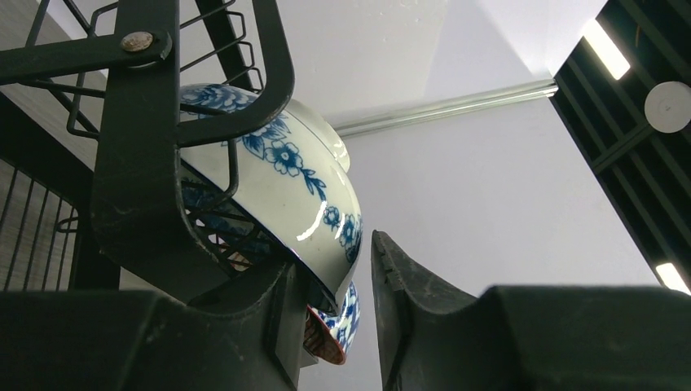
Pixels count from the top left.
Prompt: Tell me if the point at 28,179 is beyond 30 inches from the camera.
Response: no

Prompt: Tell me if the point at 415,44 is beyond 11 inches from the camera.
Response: yes

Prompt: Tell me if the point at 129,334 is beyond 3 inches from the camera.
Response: no

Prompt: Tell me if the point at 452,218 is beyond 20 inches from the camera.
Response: yes

